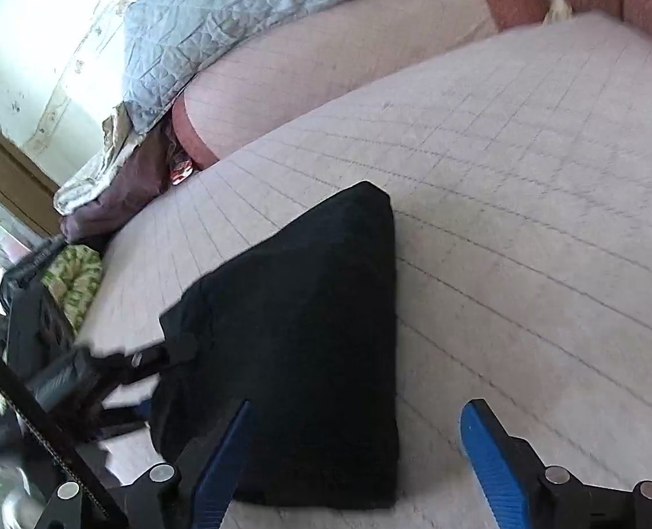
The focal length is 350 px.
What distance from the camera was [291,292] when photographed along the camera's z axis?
0.672ft

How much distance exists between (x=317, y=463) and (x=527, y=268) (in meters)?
0.154

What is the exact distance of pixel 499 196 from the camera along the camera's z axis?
224 millimetres

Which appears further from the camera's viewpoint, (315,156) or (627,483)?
(315,156)

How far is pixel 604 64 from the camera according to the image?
0.841 feet

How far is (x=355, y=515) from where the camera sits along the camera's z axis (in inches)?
5.68

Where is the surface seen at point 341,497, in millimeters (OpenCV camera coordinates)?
(5, 111, 143)

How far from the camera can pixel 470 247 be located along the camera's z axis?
8.38 inches

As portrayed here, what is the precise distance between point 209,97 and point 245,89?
3.66 inches

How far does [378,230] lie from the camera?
0.231m

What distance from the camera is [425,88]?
403 millimetres

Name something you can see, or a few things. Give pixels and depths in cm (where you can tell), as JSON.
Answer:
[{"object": "pants", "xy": [306, 344], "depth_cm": 18.0}, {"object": "grey-blue quilt", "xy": [249, 1]}]

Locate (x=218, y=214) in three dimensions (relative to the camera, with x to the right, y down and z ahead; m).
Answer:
(-0.158, -0.076, 0.503)

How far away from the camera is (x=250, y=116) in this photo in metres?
0.670

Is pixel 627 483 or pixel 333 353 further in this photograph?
pixel 333 353

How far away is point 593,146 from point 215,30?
0.652m

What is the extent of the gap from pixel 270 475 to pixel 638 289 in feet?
0.710

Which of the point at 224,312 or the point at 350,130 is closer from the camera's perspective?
the point at 224,312
